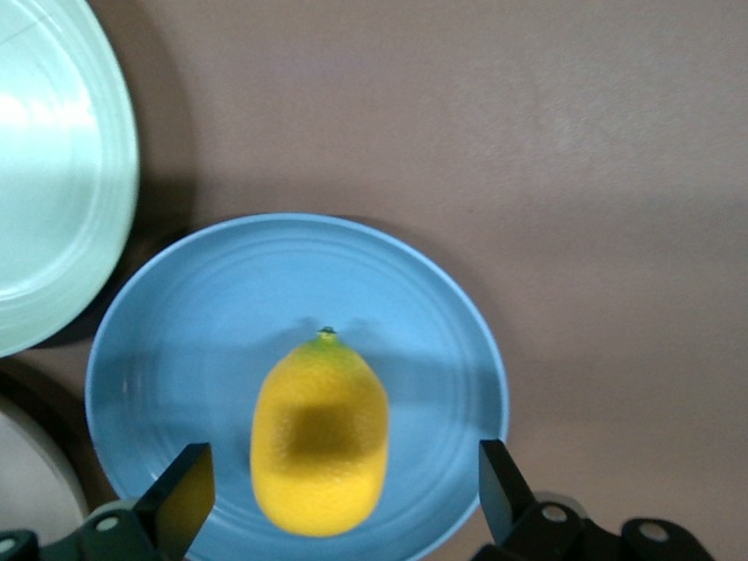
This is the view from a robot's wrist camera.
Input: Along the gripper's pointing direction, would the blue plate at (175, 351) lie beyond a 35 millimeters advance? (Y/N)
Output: Y
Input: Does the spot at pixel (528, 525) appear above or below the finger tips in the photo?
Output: below
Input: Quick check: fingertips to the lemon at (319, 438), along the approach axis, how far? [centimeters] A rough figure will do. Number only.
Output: 1
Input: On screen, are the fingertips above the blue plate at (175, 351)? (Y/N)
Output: N
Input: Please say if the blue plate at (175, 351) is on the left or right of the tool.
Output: left
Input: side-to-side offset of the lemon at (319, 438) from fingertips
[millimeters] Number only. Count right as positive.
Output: -11
